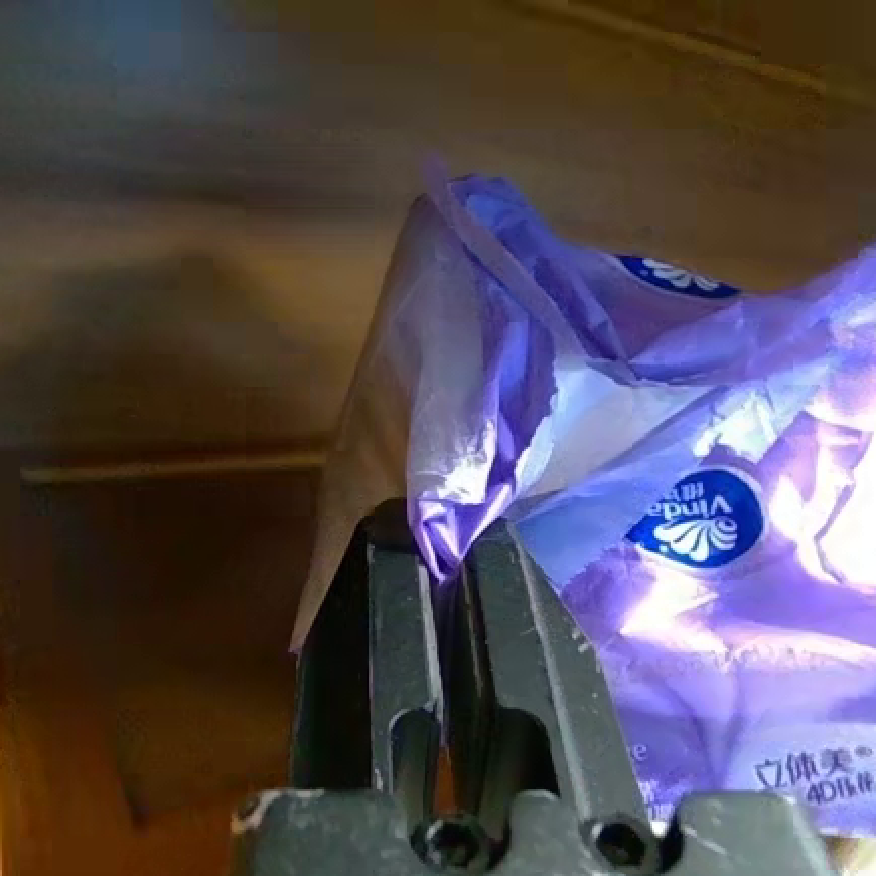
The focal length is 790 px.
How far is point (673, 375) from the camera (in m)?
0.114
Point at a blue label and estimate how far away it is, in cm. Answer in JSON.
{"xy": [707, 522], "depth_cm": 12.2}
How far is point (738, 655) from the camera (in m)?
0.118
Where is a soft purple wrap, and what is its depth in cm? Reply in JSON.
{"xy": [762, 488], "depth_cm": 12.2}
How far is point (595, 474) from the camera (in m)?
0.108
